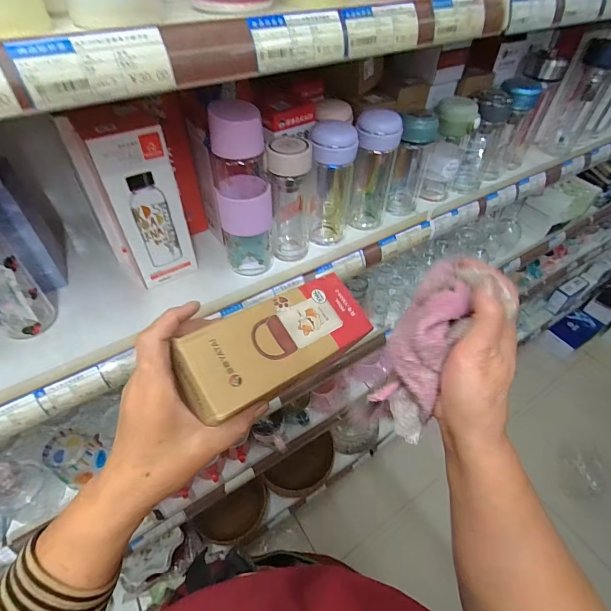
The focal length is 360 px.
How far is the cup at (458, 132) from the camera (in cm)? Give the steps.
Edges: (443, 99), (456, 189)
Actual span ~ 15.7 cm
Span in the image = sqrt((456 - 443)**2 + (189 - 99)**2) = 91 px
Distance from the camera = focal length * actual span / span in the image = 360 * 15.7 / 91 = 62.1 cm
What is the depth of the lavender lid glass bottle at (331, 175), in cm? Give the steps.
Edges: (334, 120), (334, 245)
Actual span ~ 18.4 cm
Span in the image = 245 - 120 = 125 px
Distance from the camera = focal length * actual span / span in the image = 360 * 18.4 / 125 = 53.0 cm
